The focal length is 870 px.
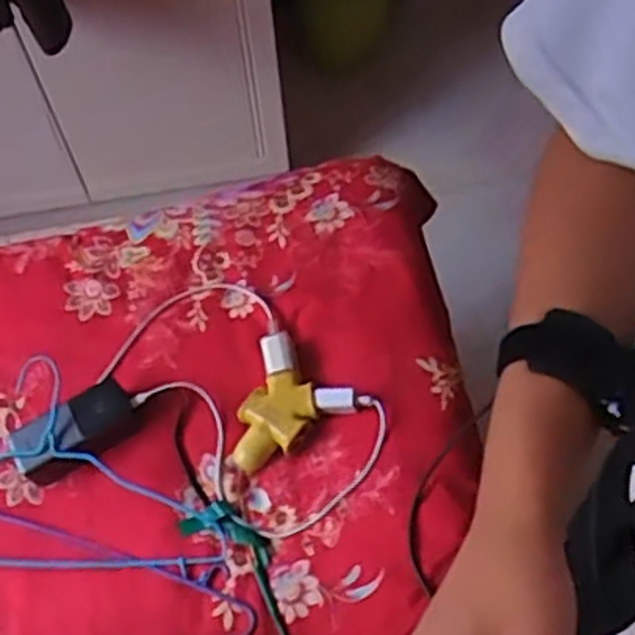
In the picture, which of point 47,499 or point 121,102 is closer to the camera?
point 47,499

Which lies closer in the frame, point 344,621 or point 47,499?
point 344,621

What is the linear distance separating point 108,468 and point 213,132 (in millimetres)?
905

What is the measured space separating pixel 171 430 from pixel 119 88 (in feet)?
2.590

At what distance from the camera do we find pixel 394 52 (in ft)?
6.605

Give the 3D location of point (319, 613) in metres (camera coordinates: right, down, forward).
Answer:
(0.002, 0.281, 0.838)

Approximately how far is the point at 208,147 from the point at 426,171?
0.432 meters

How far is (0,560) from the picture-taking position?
0.888 m

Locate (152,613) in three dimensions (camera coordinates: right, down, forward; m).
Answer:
(-0.160, 0.287, 0.853)

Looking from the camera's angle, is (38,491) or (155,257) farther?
(155,257)

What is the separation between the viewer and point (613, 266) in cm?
46.6

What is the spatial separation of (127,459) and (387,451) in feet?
0.881

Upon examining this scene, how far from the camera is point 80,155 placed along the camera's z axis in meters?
1.581

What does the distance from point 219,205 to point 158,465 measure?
12.73 inches

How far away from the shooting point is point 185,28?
1465 mm

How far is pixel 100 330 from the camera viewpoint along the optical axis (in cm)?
99.1

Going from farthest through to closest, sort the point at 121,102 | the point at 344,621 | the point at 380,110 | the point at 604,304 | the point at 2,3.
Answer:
1. the point at 380,110
2. the point at 121,102
3. the point at 2,3
4. the point at 344,621
5. the point at 604,304

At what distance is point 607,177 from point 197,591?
1.947ft

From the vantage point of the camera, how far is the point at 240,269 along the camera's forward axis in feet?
3.297

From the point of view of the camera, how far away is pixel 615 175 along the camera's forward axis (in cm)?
45.2

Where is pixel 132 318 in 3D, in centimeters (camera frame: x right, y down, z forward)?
(-21.0, 0.1, 99.1)

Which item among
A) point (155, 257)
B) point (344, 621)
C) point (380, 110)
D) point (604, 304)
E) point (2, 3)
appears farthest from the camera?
point (380, 110)

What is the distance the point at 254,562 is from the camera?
0.869 meters
